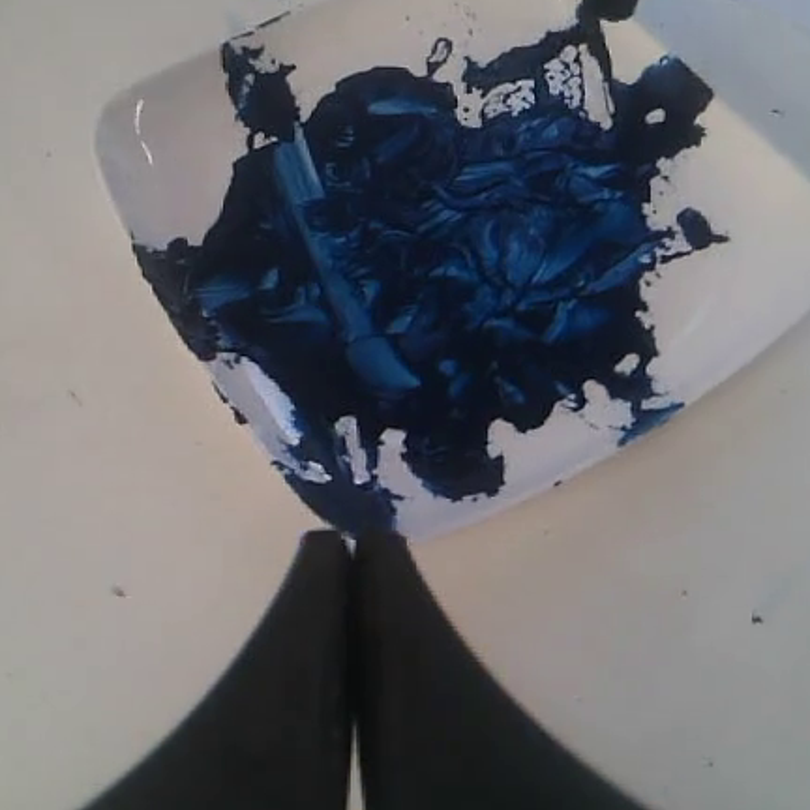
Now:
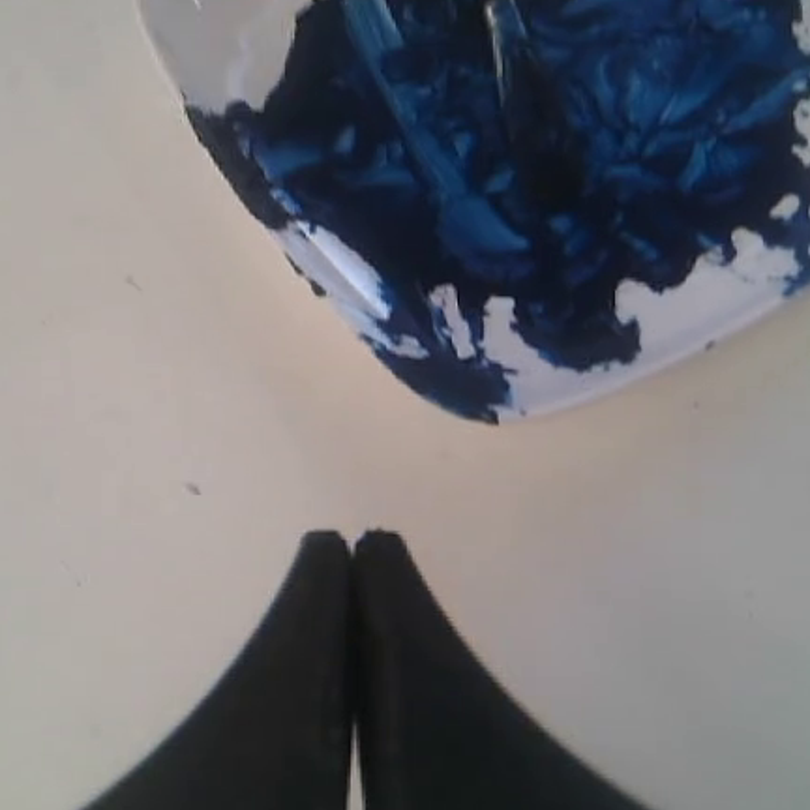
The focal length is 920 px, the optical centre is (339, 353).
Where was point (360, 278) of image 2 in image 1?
[277, 407]
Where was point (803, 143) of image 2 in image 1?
[645, 309]
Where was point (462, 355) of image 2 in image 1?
[358, 480]
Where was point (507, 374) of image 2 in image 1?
[394, 499]
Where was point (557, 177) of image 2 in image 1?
[446, 325]
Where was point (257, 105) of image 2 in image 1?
[196, 243]
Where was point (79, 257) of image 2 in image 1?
[30, 372]
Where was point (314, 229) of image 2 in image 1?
[239, 360]
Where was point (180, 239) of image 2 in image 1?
[122, 359]
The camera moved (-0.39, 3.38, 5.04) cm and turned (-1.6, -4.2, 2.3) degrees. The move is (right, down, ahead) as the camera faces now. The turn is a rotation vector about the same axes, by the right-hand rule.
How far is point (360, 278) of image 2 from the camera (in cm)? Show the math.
Same point in image 1: (277, 407)
Lens distortion: small
Corrected for the turn = (277, 407) rotated by (1.6, 4.2, -2.3) degrees = (346, 382)
Disparity in y = 382 - 278 = 104 px
Pixels from centre = 382 - 353 = 29 px
Depth = (focal length * move down - pixels from centre * move ahead) / disparity = (920 * 3.38 - 29 * 5.04) / 104 = (3109.6 - 146.16) / 104 = 2963.44 / 104 = 28.5 cm
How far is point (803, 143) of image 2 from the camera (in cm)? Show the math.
Same point in image 1: (645, 309)
Lens distortion: small
Corrected for the turn = (645, 309) rotated by (1.6, 4.2, -2.3) degrees = (720, 268)
Disparity in y = 268 - 143 = 125 px
Pixels from centre = 268 - 353 = -85 px
Depth = (focal length * move down - pixels from centre * move ahead) / disparity = (920 * 3.38 - (-85) * 5.04) / 125 = (3109.6 - (-428.4)) / 125 = 3538 / 125 = 28.3 cm
